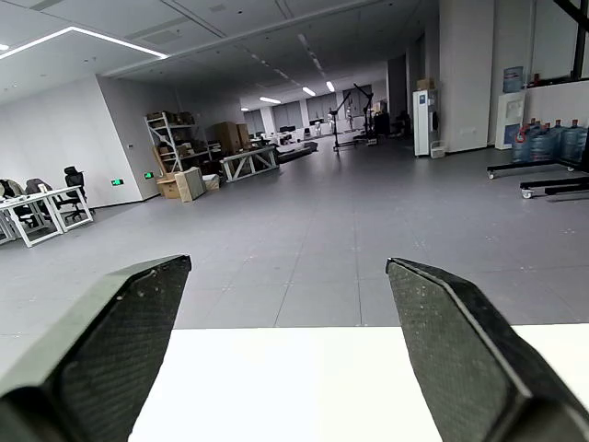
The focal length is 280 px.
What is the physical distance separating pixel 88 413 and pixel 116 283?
0.03 m

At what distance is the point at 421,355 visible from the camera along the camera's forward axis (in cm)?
7.6

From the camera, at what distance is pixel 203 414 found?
13.41 inches

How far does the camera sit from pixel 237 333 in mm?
464

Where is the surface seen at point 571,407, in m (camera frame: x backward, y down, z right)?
(-0.040, 0.025, 0.041)

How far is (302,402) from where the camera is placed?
330mm

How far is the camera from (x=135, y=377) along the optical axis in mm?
66

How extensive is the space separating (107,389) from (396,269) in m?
0.08

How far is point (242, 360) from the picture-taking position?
0.41 metres

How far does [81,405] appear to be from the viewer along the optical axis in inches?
1.98

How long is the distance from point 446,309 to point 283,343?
0.39 metres

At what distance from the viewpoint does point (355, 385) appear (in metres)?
0.34

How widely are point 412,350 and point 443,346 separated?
0.02m

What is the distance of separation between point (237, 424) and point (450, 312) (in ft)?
1.11

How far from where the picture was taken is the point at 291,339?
43.0 cm

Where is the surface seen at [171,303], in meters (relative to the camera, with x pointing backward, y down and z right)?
(-0.083, 0.019, -0.037)

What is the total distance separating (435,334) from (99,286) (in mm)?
81

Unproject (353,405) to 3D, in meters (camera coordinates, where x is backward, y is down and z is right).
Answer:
(-0.315, 0.185, 0.067)
